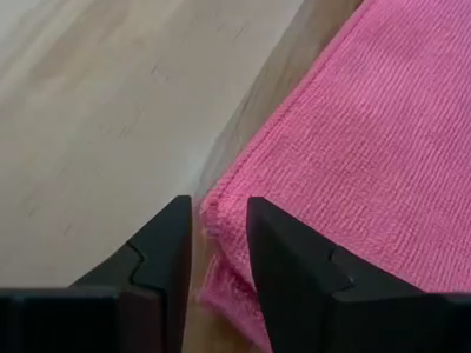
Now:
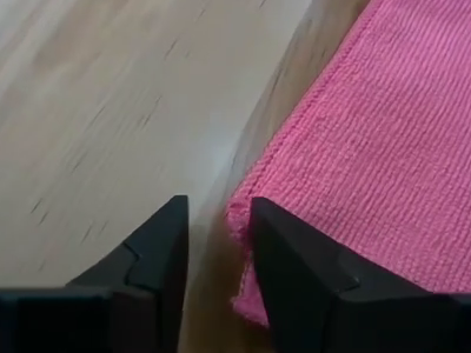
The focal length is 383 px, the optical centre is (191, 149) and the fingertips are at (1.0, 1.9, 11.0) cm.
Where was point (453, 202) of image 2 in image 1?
[397, 217]
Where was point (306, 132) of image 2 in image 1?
[272, 147]
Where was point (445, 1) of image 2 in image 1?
[400, 40]
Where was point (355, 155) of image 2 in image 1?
[312, 171]
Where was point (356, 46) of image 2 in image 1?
[320, 74]
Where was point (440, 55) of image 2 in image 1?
[393, 87]
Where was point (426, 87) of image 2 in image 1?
[379, 114]
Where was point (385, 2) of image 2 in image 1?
[348, 38]
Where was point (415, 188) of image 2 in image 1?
[364, 203]
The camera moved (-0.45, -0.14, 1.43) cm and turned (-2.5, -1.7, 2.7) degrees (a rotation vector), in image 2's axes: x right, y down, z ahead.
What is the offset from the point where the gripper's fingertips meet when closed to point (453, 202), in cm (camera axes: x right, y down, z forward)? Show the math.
Same point in image 1: (397, 217)
Lens distortion: small
Corrected for the turn = (397, 217) rotated by (2.5, 1.7, -2.7) degrees = (413, 191)
Shift in x = 413 - 453 = -40 px
Pixels from centre = 413 - 191 = 222 px
Depth = (focal length × move right - pixels from centre × move ahead) / shift = (383 × (-0.45) - 222 × 1.43) / (-40) = (-172.35 - 317.46) / (-40) = -489.81 / (-40) = 12.2 cm
Right of the camera ≈ 8.5 cm
Down from the camera ≈ 1.7 cm
Offset = (right, down, depth) - fingertips = (8.5, 1.7, 12.2) - (1.0, 1.9, 11.0) = (7.5, -0.2, 1.2) cm
If I closed now, would that point be between the fingertips? no
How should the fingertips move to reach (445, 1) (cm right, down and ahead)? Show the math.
Same point in image 1: (400, 40)
Lens distortion: small
Corrected for the turn = (400, 40) rotated by (2.5, 1.7, -2.7) degrees = (412, 9)
Shift in x = 412 - 445 = -33 px
Pixels from centre = 412 - 191 = 221 px
Depth = (focal length × move right - pixels from centre × move ahead) / shift = (383 × (-0.45) - 221 × 1.43) / (-33) = (-172.35 - 316.03) / (-33) = -488.38 / (-33) = 14.8 cm
Right of the camera ≈ 10.0 cm
Down from the camera ≈ -5.8 cm
Offset = (right, down, depth) - fingertips = (10.0, -5.8, 14.8) - (1.0, 1.9, 11.0) = (9.0, -7.7, 3.8) cm
If I closed now, would that point be between the fingertips? no
